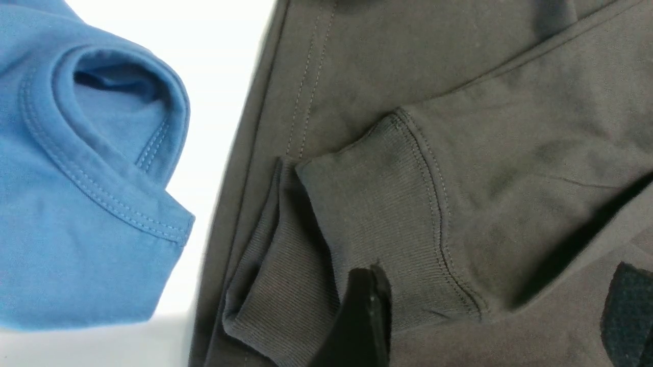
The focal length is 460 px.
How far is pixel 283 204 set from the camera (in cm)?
20.0

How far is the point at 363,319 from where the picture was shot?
92 millimetres

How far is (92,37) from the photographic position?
16.8 cm

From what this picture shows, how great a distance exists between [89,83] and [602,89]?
0.826ft

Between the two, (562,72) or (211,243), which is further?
(562,72)

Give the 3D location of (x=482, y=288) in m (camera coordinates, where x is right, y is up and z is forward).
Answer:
(0.074, -0.048, 0.221)

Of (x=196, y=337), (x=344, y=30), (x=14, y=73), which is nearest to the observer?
(x=14, y=73)

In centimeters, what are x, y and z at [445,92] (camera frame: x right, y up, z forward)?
(5.9, 4.9, 23.1)

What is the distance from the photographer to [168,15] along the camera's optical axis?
202 mm

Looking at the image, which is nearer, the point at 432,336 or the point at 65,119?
the point at 65,119

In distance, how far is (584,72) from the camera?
248 mm

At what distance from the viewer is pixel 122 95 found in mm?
185

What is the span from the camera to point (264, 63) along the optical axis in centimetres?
20.9

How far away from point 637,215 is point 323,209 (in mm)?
176

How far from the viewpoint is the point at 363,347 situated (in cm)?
8.4

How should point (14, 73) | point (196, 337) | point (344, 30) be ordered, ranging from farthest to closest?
point (344, 30) → point (196, 337) → point (14, 73)

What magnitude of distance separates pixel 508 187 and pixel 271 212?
0.12m

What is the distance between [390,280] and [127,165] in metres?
0.12

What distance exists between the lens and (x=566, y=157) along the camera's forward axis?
0.789 feet

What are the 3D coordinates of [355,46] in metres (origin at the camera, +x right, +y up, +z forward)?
(0.013, 0.069, 0.220)

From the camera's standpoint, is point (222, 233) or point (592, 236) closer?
point (222, 233)

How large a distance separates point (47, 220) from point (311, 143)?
0.11 m

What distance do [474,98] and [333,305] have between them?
12.4 centimetres
